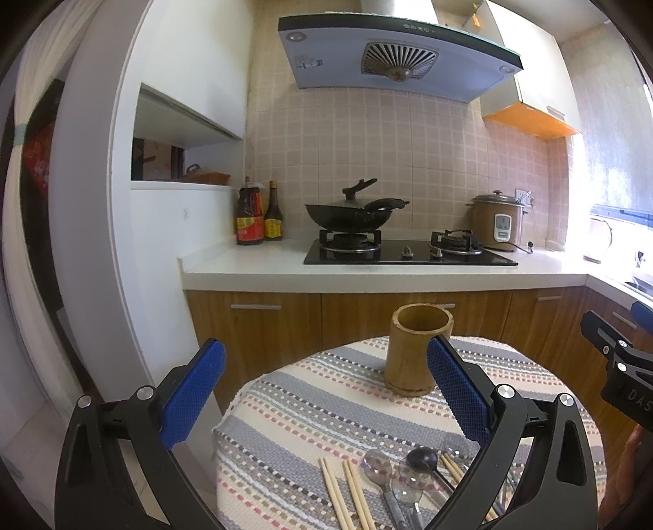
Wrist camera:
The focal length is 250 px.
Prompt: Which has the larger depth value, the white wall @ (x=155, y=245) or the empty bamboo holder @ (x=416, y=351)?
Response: It's the white wall.

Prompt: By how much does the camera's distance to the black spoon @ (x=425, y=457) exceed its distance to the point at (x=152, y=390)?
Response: The black spoon @ (x=425, y=457) is 17.1 cm farther back.

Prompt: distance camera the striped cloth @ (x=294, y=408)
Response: Maybe 33.9 cm.

